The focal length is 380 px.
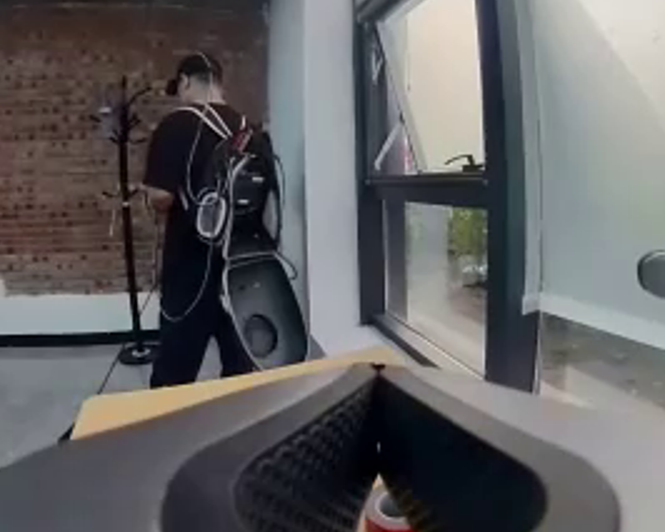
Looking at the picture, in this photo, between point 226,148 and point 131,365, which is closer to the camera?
point 226,148

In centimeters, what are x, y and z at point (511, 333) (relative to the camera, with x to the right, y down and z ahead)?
(44.7, 18.5, 91.1)

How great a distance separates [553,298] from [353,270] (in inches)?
41.11

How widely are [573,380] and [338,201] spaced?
1194mm

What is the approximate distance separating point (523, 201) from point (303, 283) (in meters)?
1.192

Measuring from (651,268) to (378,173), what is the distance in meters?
1.576

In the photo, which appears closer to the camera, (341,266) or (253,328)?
(253,328)

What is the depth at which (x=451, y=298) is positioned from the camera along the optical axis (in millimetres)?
1552

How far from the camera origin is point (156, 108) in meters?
2.357

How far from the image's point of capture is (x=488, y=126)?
838 mm

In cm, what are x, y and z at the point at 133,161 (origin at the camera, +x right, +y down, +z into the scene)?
(-138.1, -66.9, 239.4)

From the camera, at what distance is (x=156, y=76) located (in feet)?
7.552

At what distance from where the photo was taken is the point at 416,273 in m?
1.798

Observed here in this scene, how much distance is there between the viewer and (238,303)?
1331 millimetres

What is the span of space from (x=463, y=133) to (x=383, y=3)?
26.80 inches

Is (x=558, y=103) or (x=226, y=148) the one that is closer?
(x=558, y=103)

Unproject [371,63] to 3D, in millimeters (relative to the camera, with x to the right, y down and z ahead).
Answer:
(169, -930, 1560)

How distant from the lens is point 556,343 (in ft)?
3.012

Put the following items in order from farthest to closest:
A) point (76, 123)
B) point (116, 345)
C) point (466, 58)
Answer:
1. point (116, 345)
2. point (76, 123)
3. point (466, 58)

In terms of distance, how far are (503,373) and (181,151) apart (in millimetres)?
1203

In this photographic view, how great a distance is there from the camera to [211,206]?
122.3 cm

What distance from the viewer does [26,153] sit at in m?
2.158

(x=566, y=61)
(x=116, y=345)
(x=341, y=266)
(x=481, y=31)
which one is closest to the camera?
(x=566, y=61)
